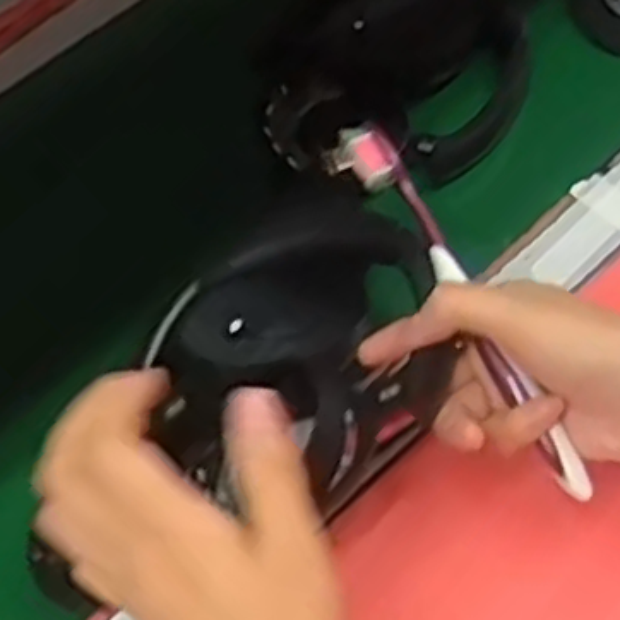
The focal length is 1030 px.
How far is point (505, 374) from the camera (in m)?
0.426
